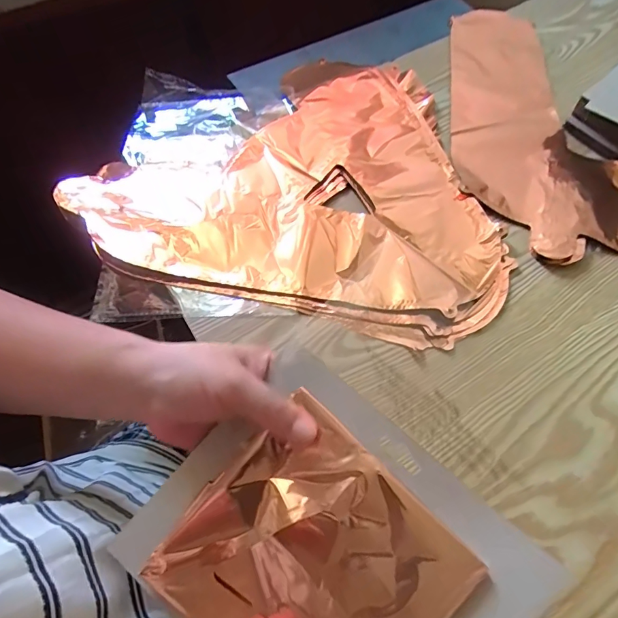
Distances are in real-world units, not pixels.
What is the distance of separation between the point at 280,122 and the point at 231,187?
104 millimetres

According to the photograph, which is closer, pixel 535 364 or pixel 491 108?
pixel 535 364

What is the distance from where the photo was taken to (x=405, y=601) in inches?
8.64

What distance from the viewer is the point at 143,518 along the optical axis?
25.0 centimetres

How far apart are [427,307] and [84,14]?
0.784 m

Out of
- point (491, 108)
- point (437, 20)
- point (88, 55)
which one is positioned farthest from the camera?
point (88, 55)

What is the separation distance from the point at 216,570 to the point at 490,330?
11.49 inches

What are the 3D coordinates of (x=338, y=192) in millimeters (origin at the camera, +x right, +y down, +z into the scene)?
(32, -124, 450)

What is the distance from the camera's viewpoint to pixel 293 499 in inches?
9.35

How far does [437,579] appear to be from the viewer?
0.719 feet

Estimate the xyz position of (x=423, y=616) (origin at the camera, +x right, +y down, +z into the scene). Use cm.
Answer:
(5.9, 15.8, 21.6)

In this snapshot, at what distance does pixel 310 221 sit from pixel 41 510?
0.320 metres

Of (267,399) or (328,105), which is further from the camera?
(328,105)

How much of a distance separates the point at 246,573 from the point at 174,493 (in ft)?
0.201

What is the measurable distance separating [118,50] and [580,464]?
1.003 m

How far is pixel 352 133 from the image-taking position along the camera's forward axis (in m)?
0.486

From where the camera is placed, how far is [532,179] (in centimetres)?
46.8

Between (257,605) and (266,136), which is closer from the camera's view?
(257,605)

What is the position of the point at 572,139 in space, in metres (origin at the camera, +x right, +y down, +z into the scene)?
(0.321, -0.206, 0.512)

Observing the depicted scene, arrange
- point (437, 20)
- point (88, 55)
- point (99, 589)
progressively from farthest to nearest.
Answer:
point (88, 55), point (437, 20), point (99, 589)

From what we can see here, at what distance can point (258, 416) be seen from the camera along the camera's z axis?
23.8 centimetres

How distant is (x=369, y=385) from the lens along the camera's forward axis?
35.6 cm

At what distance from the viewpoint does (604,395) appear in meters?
0.357
